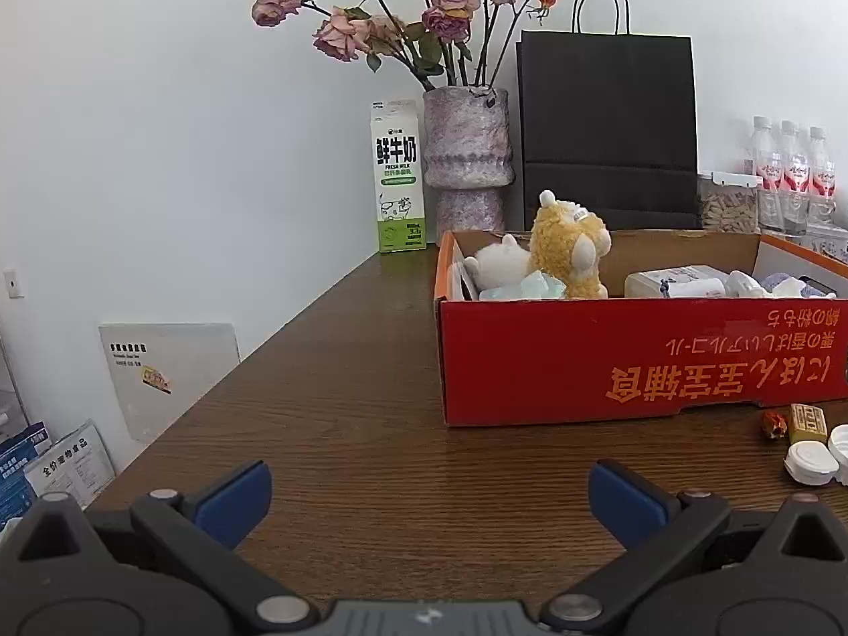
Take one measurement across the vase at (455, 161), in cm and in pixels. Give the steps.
Actual size ≈ 12.6 cm
Opposite edges: (424, 164), (511, 158)
Apparent size = √((511 − 424)² + (164 − 158)²) = 87 px
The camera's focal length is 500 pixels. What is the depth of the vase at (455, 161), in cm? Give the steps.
Depth = focal length × actual size ÷ apparent size = 500 × 12.6 ÷ 87 = 72.4 cm
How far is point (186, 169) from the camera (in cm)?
87.4
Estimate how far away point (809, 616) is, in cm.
4.5
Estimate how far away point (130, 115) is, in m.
0.849
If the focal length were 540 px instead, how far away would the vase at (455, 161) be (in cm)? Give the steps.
Depth = focal length × actual size ÷ apparent size = 540 × 12.6 ÷ 87 = 78.2 cm
